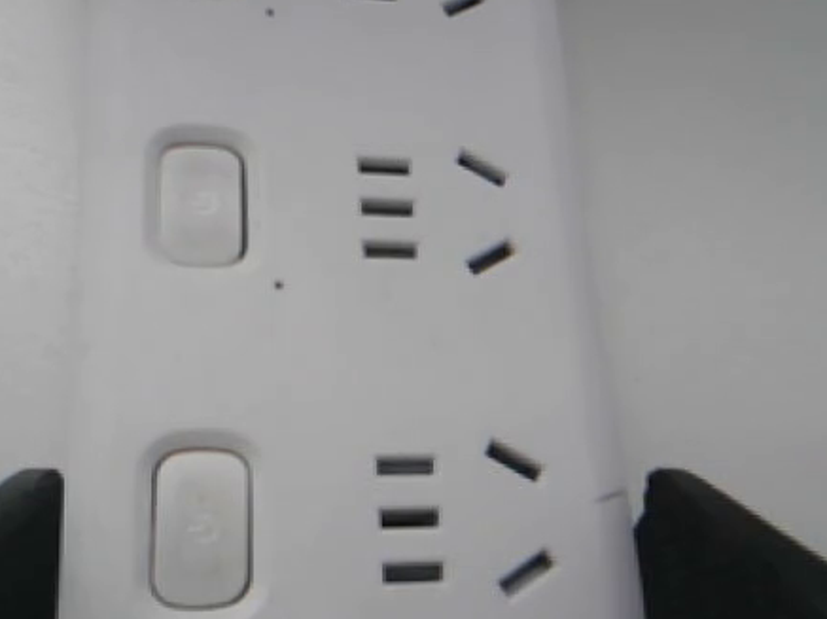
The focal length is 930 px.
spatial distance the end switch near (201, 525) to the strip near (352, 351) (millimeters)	28
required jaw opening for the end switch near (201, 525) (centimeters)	1.1
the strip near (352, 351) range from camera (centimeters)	11.7
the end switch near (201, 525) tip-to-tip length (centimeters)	1.8
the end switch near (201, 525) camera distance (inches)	4.2
